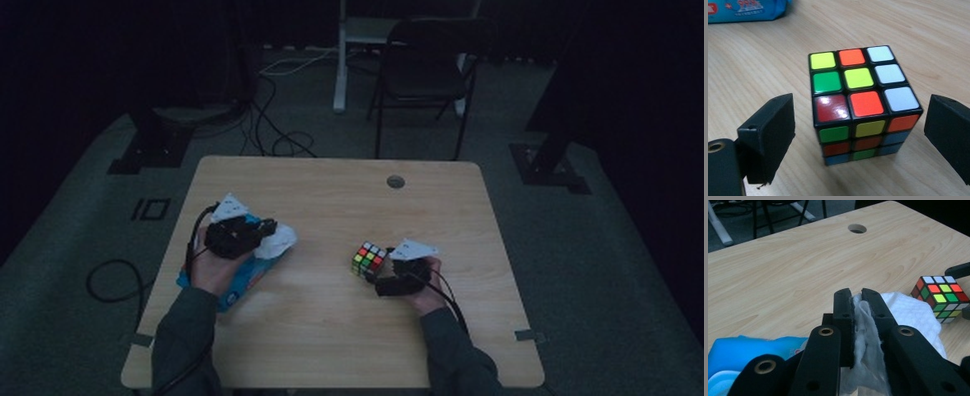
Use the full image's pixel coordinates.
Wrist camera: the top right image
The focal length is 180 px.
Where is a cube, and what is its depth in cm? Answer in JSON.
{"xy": [861, 101], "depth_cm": 8.9}
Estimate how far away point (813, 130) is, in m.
0.144
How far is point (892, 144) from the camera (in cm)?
11.7
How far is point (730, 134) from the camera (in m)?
0.142
